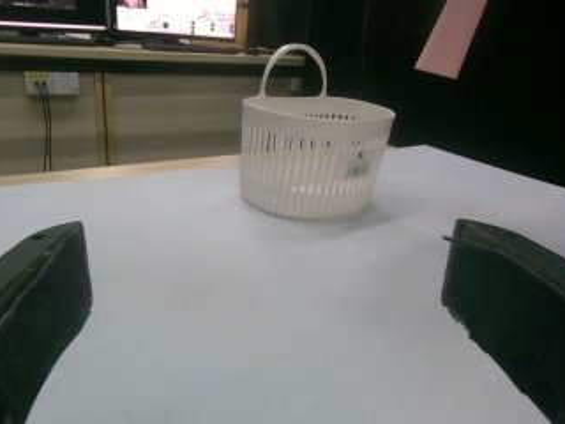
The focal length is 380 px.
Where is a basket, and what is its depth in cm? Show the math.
Location: (315, 154)
Opposite edges: (242, 114), (382, 158)
Apparent size = √((382 − 242)² + (158 − 114)²) = 147 px
Physical size ≈ 14.2 cm
Depth = focal length × physical size / apparent size = 380 × 14.2 / 147 = 36.7 cm
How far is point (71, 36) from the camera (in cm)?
159.7
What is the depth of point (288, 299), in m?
0.262
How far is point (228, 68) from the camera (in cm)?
154.0
